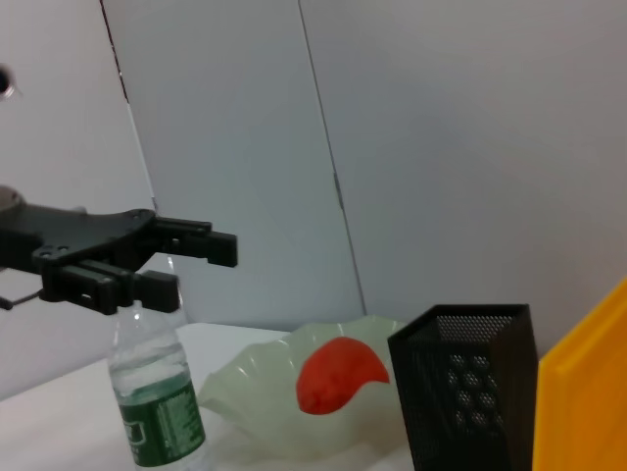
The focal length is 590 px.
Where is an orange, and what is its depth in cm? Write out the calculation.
Position in the image: (339, 373)
Edge pixels: (297, 394), (375, 353)
Size in the image = sqrt((375 - 297)**2 + (394 - 353)**2) = 88 px
Actual size ~ 7.7 cm
Distance from the camera = focal length * actual size / size in the image = 590 * 7.7 / 88 = 51.6 cm
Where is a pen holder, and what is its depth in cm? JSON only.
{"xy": [470, 383], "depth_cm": 36.5}
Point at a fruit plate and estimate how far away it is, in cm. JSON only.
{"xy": [254, 392], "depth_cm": 59.0}
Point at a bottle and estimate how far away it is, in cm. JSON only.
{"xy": [156, 402], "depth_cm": 46.1}
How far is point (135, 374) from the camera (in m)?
0.462
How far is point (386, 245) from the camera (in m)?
0.712
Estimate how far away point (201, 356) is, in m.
0.827
